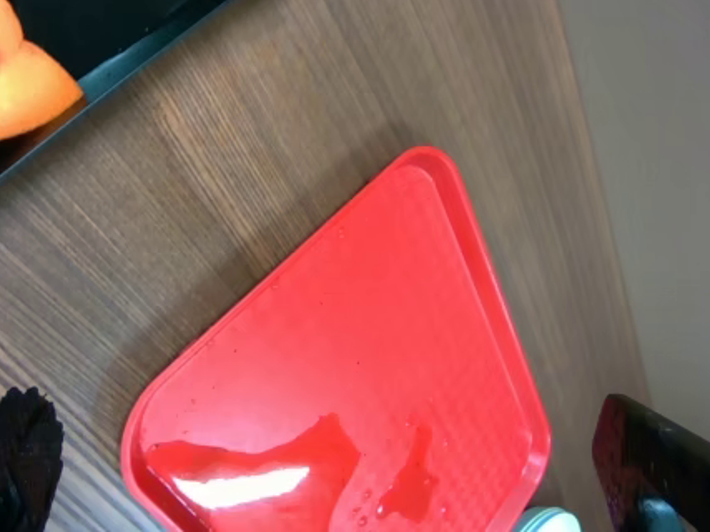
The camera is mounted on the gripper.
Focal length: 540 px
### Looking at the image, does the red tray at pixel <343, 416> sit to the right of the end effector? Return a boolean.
true

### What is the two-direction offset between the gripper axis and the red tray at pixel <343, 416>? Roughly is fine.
It's 0.01 meters to the right and 0.21 meters down in the gripper's frame.

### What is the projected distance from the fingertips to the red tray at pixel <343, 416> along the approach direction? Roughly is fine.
Looks like 0.22 meters.

